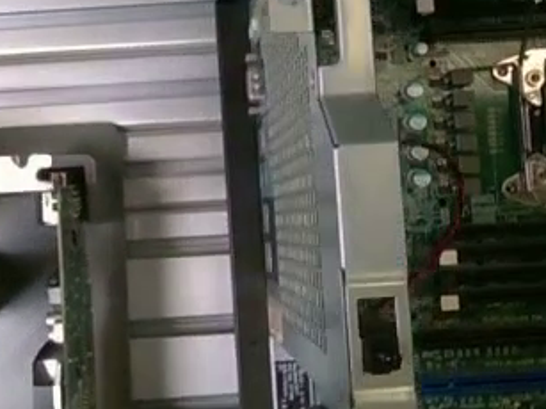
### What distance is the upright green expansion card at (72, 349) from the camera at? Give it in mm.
Approx. 267 mm

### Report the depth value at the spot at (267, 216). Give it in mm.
Approx. 322 mm

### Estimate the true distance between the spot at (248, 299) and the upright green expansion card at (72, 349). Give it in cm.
Approx. 9.7 cm

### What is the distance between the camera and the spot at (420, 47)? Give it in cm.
Approx. 34.4 cm

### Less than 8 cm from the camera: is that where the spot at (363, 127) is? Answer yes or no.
No

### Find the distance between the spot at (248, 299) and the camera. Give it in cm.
Approx. 33.7 cm

